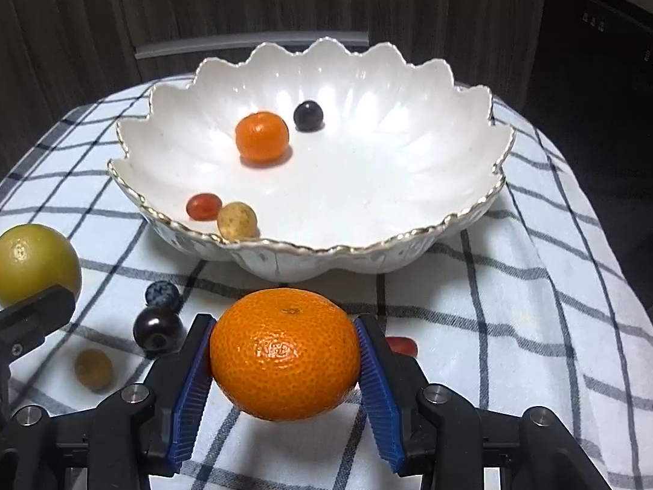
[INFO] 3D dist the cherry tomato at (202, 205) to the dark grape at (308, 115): 14 cm
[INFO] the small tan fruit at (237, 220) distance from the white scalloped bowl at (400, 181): 13 cm
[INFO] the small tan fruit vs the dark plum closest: the dark plum
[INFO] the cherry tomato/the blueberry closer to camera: the blueberry
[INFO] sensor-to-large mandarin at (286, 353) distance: 9 cm
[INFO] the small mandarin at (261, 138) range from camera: 28 cm
